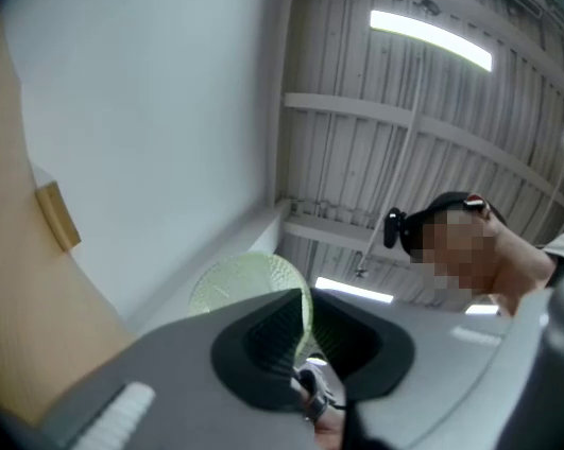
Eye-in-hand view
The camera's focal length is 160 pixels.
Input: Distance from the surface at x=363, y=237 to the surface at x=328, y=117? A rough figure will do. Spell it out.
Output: one hundred forty-eight centimetres
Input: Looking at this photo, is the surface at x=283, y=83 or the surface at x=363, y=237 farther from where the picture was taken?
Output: the surface at x=363, y=237
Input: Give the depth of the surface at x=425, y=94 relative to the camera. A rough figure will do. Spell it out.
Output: ninety-two centimetres
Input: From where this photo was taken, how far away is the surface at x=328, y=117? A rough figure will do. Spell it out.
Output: one hundred forty-five centimetres
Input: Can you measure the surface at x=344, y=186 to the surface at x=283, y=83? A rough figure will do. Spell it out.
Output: one hundred thirty-two centimetres
